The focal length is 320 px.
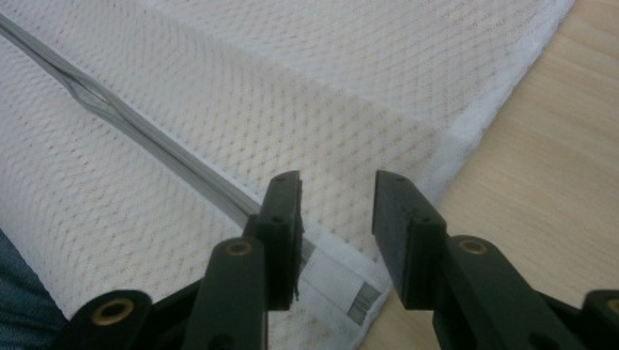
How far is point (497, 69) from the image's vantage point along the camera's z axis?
0.487 ft

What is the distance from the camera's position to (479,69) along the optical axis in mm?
151

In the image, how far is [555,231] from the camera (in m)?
0.128

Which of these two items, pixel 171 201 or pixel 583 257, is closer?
pixel 583 257

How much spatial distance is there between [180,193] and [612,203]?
193 millimetres

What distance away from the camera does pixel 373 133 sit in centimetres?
15.1

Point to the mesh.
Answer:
[241,95]

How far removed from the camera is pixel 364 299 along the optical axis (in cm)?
12.7

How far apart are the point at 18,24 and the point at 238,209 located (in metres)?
0.253

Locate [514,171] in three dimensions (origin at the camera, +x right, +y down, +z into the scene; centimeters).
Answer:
(9.0, -0.2, 13.7)

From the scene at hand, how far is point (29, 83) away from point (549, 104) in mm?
320

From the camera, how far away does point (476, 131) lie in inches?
5.54

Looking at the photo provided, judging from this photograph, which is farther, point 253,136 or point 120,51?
point 120,51

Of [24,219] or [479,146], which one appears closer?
[479,146]

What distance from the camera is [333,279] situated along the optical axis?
0.133 m

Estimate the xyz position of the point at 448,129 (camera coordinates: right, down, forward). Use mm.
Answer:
(64, -21, 144)

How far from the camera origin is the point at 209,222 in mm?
154

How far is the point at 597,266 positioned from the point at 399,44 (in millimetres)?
130
